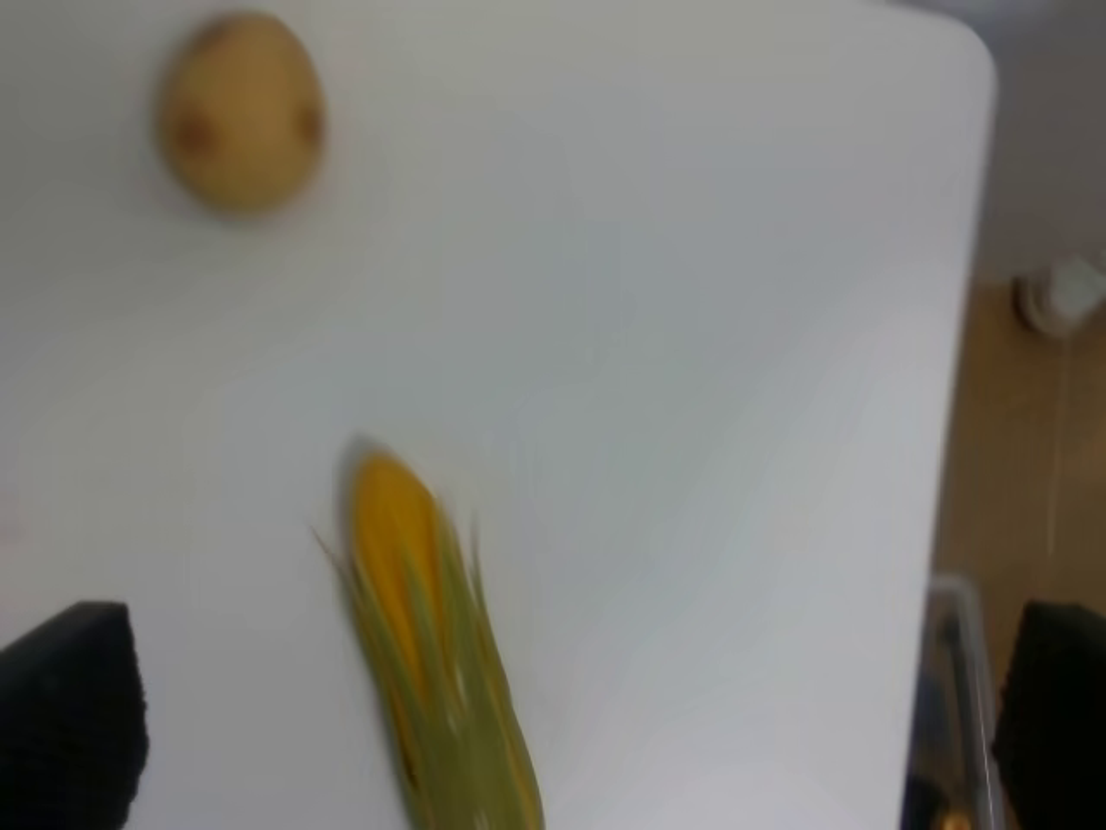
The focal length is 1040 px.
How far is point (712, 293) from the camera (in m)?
0.46
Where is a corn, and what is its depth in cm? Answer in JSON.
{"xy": [432, 656], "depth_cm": 39.0}
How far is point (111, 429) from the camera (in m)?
0.42
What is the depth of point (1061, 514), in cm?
127.2
